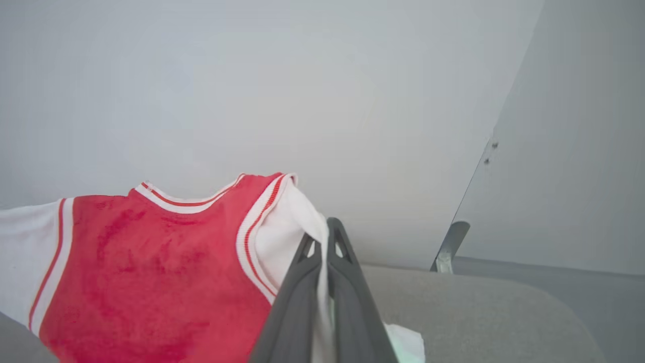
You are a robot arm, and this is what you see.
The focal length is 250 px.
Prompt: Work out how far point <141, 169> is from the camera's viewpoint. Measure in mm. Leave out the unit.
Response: 551

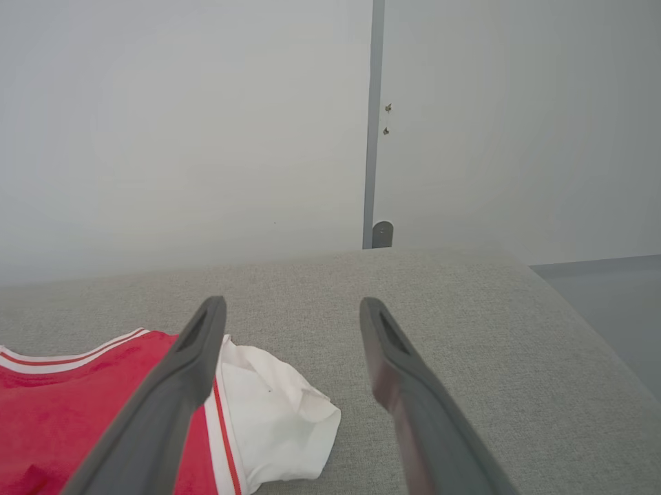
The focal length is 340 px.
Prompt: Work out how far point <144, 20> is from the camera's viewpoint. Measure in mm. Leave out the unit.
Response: 415

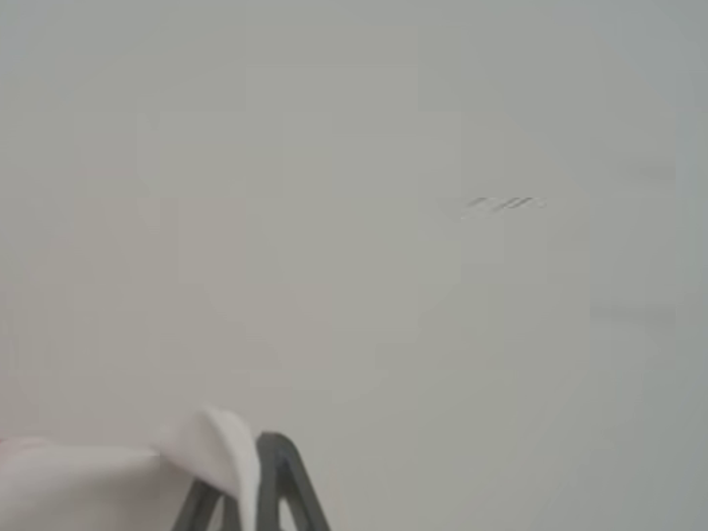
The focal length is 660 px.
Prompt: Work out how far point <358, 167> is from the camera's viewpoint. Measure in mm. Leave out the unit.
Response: 377

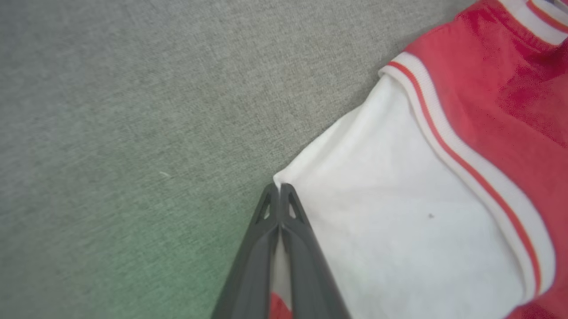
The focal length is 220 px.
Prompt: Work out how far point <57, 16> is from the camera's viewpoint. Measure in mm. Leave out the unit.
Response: 86

